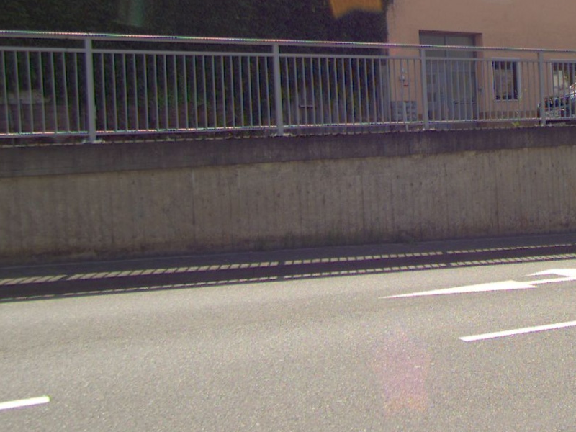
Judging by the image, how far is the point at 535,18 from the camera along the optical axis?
2037 cm

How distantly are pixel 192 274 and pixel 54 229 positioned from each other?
180 centimetres

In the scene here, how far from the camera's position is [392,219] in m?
10.7

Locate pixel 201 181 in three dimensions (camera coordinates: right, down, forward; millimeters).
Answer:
(-1105, -452, 9664)

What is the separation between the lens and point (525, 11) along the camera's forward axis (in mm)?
20197

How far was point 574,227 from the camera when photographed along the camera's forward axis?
12.1 m

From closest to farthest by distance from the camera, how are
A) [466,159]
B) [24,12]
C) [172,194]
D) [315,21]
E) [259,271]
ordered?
[259,271]
[172,194]
[466,159]
[24,12]
[315,21]

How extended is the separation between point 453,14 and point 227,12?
22.1 ft

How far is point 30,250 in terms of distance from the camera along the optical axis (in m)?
9.00

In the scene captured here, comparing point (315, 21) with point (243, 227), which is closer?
point (243, 227)

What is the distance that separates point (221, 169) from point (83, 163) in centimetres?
171

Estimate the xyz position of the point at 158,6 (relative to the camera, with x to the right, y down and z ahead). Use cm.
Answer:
(-275, -438, 1572)

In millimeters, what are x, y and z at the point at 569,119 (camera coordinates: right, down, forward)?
(5723, -1876, 13714)

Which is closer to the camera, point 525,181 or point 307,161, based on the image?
point 307,161

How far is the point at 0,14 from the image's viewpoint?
14.4 meters

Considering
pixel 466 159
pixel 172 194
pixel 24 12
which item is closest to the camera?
pixel 172 194

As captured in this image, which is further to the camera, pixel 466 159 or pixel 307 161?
pixel 466 159

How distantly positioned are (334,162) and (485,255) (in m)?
2.53

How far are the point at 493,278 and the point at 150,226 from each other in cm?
436

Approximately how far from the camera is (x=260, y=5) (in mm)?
16678

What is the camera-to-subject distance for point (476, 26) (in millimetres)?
19493

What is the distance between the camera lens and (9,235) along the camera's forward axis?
8.88 meters

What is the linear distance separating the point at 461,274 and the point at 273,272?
2298 mm
